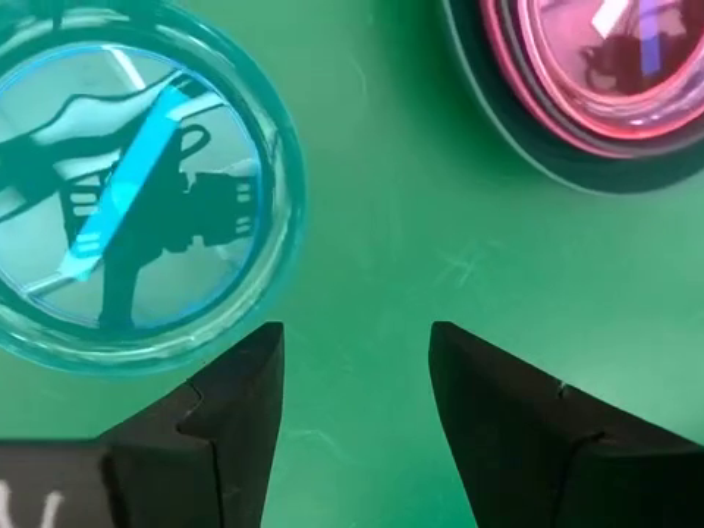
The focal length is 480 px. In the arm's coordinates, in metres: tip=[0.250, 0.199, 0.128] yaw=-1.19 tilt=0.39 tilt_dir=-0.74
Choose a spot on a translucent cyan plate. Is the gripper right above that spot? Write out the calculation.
Translucent cyan plate: pixel (100, 170)
Where the gripper would land: (244, 263)
Gap right in the image ≈ -0.061 m
Gap up in the image ≈ 0.043 m
Image right, in the arm's axes = (cos(yaw), sin(yaw)) = (cos(-1.19), sin(-1.19)) = (0.372, -0.928)
Image up, in the arm's axes = (-sin(yaw), cos(yaw)) = (0.928, 0.372)
Move = gap right × image right + gap up × image up = -0.061 × (0.372, -0.928) + 0.043 × (0.928, 0.372) = (0.017, 0.073) m
New position = tip + move = (0.250, 0.199) + (0.017, 0.073) = (0.267, 0.272) m
Length of the move = √(0.017² + 0.073²) = 0.075 m
Lined up (within 0.02 m)? 0.075 ≥ 0.02, so no
